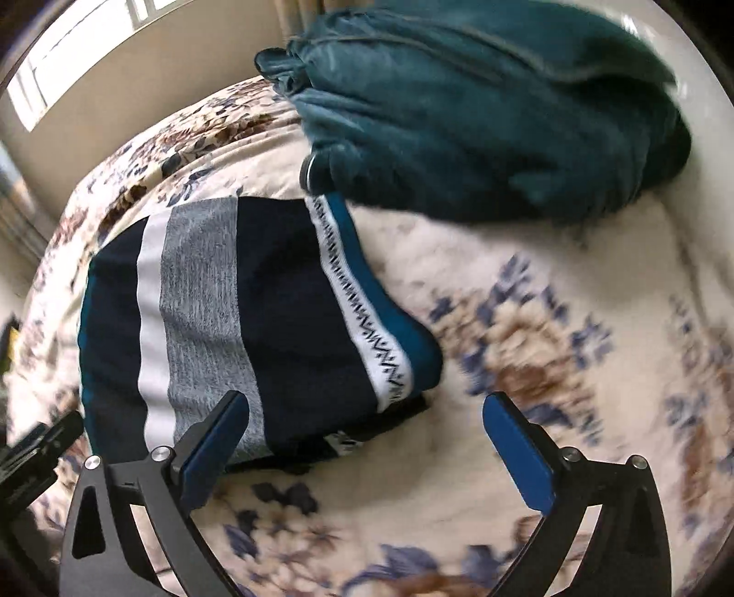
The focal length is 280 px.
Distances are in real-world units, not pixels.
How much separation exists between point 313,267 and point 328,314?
0.050 meters

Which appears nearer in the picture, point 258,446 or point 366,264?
point 258,446

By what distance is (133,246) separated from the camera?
0.225 metres

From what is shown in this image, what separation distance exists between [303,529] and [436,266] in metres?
0.258

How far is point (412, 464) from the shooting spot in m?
0.193

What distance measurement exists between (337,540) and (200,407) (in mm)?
148

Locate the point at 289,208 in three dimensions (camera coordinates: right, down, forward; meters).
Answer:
(-0.075, -0.107, 0.262)

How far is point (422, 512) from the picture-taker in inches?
6.90

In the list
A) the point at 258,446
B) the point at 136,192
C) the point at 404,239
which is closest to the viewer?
the point at 258,446

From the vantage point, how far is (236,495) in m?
0.184

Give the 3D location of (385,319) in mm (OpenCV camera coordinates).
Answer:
(15, 3, 210)

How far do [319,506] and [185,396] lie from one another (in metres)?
0.135

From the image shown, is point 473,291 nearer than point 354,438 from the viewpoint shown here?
No

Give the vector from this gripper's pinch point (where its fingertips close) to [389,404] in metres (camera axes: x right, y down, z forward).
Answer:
(0.015, 0.022, 0.052)

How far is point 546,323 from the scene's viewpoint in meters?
0.221

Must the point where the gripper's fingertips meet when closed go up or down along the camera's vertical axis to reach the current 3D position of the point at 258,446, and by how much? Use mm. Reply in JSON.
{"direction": "down", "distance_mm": 52}

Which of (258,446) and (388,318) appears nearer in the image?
(258,446)

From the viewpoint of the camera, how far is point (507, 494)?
0.568ft

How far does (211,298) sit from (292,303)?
7.7 centimetres

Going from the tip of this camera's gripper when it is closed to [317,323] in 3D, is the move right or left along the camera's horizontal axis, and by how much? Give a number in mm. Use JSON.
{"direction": "left", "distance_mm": 37}

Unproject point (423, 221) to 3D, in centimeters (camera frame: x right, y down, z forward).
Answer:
(6.1, -9.8, 28.0)

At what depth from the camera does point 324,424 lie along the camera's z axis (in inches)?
6.81

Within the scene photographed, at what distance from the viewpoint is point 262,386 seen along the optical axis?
0.188 meters

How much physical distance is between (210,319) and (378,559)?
23.7 centimetres

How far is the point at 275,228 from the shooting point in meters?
0.249

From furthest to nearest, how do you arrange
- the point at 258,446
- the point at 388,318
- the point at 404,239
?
the point at 404,239 > the point at 388,318 > the point at 258,446

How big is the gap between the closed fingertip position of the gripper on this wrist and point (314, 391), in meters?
0.066
